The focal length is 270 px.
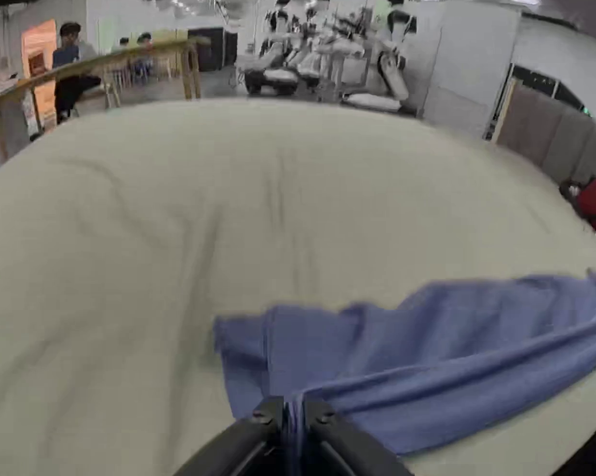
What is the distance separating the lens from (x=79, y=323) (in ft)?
0.557

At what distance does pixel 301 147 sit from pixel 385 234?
0.933 feet

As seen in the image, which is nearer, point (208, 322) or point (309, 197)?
point (208, 322)

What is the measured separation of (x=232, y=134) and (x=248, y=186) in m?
0.256

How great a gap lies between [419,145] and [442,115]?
9.029 ft

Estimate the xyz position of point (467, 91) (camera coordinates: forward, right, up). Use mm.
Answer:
(2352, 1787, 1646)

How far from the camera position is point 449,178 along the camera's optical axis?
0.512m

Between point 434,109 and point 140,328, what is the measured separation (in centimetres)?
359.3

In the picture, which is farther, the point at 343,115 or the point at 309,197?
the point at 343,115

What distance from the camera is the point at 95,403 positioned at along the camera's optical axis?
0.421 ft

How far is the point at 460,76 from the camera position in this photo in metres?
2.371

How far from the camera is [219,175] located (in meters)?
0.384

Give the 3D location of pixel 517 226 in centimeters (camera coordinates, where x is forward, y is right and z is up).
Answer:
(40.7, 40.7, 3.7)

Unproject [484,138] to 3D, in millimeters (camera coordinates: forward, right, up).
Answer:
(2318, 1902, 1096)

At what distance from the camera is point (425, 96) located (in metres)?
2.925

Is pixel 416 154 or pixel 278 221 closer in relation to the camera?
pixel 278 221

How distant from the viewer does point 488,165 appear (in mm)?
705

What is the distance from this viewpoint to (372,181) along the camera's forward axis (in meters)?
0.425

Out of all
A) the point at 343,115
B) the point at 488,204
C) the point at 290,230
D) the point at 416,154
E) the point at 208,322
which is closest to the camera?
the point at 208,322

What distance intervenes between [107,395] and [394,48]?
2687mm

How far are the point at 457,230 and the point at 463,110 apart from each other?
2.996 metres

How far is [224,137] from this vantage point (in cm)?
53.2

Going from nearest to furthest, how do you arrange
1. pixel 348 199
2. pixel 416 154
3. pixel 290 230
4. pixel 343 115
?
1. pixel 290 230
2. pixel 348 199
3. pixel 416 154
4. pixel 343 115
